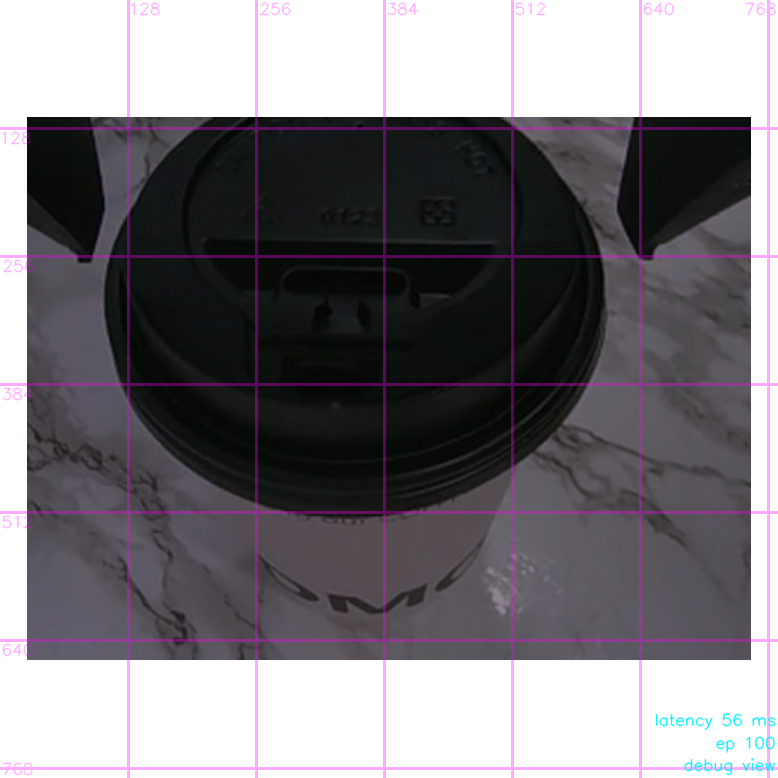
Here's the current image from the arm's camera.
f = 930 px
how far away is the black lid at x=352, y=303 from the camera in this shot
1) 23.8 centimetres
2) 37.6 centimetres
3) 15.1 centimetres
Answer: 3
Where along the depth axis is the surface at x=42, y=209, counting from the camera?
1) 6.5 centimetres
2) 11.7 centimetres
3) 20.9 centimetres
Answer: 2
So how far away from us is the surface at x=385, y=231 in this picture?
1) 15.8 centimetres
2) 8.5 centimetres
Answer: 1
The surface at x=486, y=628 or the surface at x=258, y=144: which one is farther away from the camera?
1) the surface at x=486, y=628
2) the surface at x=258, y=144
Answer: 1
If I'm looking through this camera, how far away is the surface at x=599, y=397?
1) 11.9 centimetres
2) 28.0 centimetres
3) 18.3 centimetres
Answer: 2
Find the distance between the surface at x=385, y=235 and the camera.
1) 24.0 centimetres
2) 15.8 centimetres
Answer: 2
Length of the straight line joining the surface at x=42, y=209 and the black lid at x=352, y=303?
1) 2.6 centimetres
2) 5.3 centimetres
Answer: 2
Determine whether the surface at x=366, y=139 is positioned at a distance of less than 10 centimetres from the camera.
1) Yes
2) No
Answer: 2
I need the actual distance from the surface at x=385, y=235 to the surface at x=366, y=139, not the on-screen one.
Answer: 2.4 centimetres
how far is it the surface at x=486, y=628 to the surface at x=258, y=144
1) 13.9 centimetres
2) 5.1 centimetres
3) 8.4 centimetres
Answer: 1
